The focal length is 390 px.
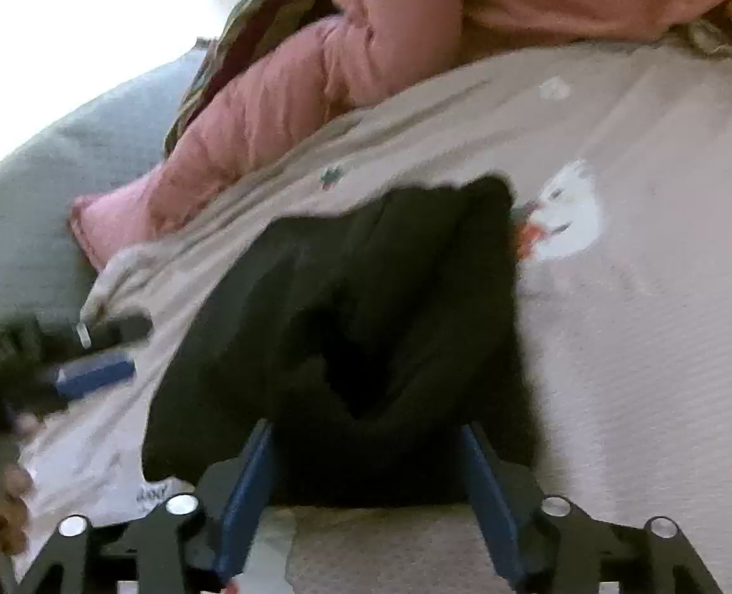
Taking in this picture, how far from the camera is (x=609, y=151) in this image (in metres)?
0.229

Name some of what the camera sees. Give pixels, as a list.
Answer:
- grey pillow (21, 182)

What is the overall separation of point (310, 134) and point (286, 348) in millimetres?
494

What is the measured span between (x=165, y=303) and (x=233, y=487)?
0.484 meters

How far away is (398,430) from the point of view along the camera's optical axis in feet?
0.415

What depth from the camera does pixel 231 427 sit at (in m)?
0.160

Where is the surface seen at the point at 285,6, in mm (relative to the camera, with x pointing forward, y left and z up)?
(520, 135, 500)

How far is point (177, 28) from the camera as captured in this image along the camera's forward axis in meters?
1.616

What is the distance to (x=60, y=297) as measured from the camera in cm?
73.9

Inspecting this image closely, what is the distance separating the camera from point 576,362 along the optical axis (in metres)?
0.143

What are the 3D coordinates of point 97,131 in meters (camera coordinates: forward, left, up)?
(0.953, 0.852, 0.551)

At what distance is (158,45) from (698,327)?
2.221 meters

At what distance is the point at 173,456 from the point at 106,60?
1.864 m

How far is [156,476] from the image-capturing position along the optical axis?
0.172m

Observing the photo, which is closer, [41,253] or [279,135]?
[279,135]

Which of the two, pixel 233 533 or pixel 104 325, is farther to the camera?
pixel 104 325

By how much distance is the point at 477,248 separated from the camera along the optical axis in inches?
7.76

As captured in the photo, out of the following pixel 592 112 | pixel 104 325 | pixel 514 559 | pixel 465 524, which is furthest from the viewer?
pixel 592 112
